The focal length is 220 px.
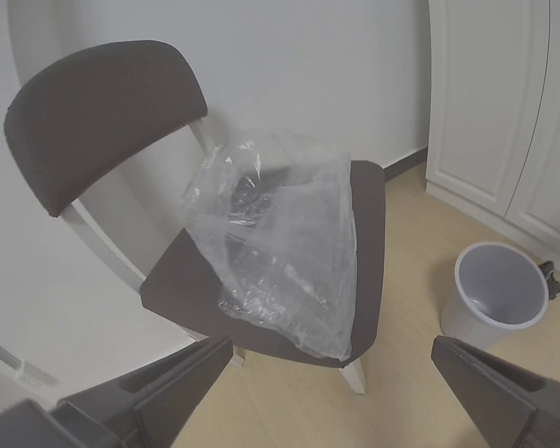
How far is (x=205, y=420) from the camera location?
0.514 metres

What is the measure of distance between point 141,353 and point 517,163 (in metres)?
1.318

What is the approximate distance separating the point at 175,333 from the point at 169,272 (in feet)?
1.191

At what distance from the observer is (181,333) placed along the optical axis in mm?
604

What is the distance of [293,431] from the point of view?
1.425 feet

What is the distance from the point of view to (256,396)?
0.533 m

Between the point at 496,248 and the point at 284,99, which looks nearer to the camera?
the point at 496,248

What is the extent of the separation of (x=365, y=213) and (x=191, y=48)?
0.625 metres

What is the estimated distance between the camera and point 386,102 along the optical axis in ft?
2.669

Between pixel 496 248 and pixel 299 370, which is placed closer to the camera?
pixel 496 248

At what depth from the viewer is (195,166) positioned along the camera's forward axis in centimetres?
65.8

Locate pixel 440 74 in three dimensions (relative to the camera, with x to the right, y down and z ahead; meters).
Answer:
(0.532, -0.542, 0.551)

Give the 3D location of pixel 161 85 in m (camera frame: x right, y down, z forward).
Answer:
(-0.238, -0.260, 0.370)

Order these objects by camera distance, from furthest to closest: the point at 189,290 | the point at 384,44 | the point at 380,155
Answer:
the point at 380,155
the point at 384,44
the point at 189,290

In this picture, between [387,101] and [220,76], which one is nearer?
[220,76]

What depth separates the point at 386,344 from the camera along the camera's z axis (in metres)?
0.519

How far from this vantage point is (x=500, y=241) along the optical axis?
0.577 meters

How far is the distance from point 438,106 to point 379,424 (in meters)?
1.038

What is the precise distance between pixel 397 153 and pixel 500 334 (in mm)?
949

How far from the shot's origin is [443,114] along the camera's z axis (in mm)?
624

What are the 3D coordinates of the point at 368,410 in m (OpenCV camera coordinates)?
(0.196, 0.468, 0.413)

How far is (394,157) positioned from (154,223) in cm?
107.6

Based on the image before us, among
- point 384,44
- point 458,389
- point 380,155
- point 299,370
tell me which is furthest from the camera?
point 380,155
